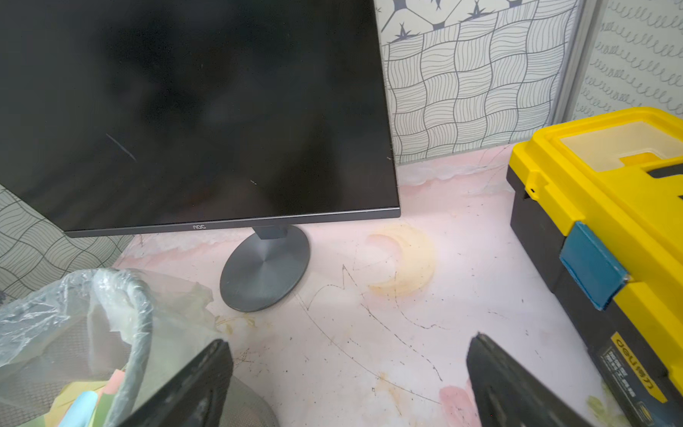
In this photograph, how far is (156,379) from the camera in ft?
0.550

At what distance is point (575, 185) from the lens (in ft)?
0.879

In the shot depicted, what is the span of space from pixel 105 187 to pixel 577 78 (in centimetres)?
85.2

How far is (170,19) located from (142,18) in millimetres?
26

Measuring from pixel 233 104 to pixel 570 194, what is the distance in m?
0.370

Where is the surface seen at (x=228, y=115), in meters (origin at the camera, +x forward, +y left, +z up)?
(0.263, 0.116, 0.095)

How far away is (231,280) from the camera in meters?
0.545

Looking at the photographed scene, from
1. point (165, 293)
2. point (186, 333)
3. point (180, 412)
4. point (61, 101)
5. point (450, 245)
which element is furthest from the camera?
point (450, 245)

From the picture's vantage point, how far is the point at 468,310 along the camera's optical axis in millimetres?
383

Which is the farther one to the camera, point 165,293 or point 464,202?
point 464,202

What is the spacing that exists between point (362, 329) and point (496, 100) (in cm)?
53.6

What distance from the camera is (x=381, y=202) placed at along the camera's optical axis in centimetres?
30.8

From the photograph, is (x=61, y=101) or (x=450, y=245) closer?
(x=61, y=101)

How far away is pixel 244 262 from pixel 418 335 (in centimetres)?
38.1

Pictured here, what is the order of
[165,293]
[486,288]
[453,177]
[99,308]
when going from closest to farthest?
[165,293] < [99,308] < [486,288] < [453,177]

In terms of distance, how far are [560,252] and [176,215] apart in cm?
51.1

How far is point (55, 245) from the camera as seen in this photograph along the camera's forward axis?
641mm

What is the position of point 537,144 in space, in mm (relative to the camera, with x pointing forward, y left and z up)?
(320, -251, 83)

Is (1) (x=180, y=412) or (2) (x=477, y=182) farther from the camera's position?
(2) (x=477, y=182)

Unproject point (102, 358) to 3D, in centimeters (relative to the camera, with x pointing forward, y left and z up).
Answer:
(27.6, 24.8, -14.0)

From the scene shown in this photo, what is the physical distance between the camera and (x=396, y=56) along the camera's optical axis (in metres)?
0.516

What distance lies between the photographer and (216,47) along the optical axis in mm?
219

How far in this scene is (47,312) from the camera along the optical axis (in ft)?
0.792
